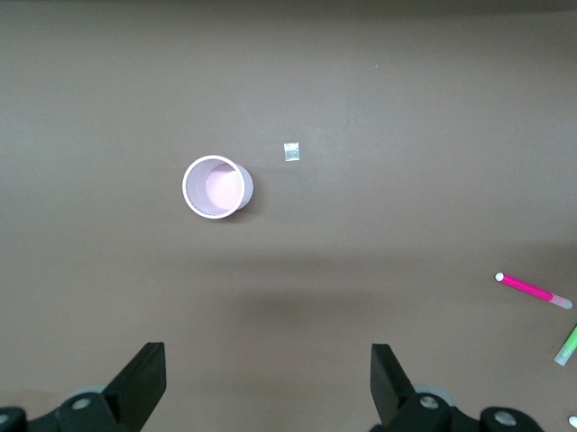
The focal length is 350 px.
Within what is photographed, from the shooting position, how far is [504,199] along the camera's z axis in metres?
0.574

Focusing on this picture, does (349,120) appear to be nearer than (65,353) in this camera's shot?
Yes

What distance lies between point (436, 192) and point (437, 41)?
0.242 meters

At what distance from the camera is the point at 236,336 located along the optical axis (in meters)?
0.619

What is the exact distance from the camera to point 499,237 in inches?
22.85

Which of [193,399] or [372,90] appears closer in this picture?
[372,90]

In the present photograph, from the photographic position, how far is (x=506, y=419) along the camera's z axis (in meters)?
0.094

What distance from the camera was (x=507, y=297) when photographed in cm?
58.9

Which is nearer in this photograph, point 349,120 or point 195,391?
point 349,120

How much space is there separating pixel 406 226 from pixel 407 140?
0.142 metres

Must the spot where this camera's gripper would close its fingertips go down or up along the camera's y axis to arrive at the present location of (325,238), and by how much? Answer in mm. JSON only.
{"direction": "up", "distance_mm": 30}

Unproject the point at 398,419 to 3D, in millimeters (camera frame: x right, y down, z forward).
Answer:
(30, 56, 97)

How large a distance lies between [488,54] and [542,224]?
0.292 metres

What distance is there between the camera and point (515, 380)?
602mm

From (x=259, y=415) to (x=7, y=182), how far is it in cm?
61.3

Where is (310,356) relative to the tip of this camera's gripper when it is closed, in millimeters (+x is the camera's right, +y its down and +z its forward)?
(44, 180, 452)

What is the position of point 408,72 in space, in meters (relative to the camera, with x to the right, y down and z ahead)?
(0.191, -0.240, 0.563)

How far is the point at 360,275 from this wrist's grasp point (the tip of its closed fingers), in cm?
45.4

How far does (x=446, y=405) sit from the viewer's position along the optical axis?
0.103m

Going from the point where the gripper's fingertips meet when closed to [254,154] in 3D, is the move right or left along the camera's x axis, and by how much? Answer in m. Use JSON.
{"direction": "left", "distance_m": 0.051}

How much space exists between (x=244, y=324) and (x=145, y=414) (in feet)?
1.643

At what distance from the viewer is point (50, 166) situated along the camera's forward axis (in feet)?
1.988

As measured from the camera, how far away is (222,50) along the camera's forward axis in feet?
1.883

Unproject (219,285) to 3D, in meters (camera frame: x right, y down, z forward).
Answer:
(-0.126, 0.115, 0.612)

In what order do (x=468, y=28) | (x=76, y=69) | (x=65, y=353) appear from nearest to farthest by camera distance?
(x=468, y=28) → (x=76, y=69) → (x=65, y=353)

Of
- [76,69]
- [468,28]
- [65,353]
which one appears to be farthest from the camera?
[65,353]

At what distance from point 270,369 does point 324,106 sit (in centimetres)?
46.6
